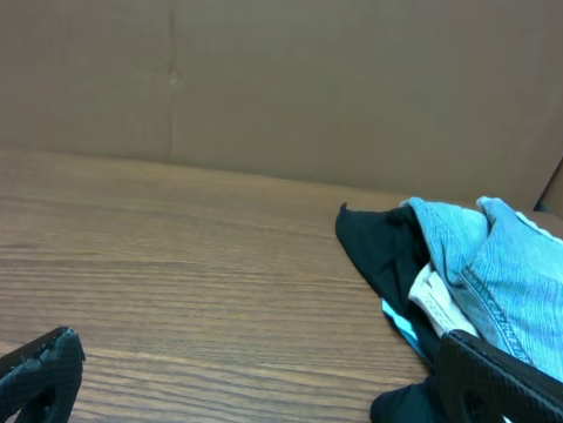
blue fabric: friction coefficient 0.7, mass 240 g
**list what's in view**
Wood-grain surface, plain wall, pile of blue, black and white fabric, black gripper fingers

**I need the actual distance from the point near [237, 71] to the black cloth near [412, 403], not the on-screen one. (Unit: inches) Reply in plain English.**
18 inches or so.

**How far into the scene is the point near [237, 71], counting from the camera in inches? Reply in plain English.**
That's 22 inches.

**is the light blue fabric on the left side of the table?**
No, the light blue fabric is on the right side.

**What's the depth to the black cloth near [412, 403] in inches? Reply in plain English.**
11 inches.

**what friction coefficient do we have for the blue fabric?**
The blue fabric's friction coefficient is 0.7.

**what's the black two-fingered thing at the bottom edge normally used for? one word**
Gripping

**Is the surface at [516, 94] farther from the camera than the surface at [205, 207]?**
Yes

